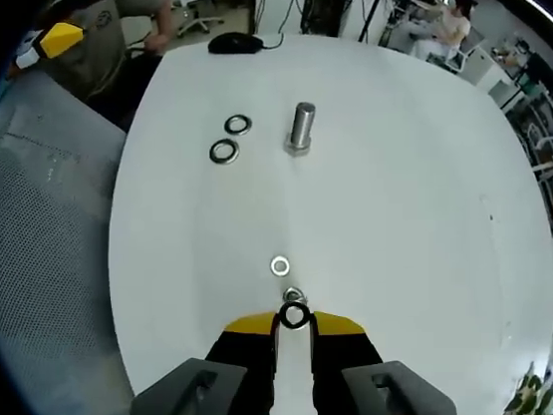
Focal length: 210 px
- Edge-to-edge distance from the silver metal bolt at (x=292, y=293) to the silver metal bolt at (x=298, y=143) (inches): 5.6 inches
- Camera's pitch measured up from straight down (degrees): 20°
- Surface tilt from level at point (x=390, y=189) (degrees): 0°
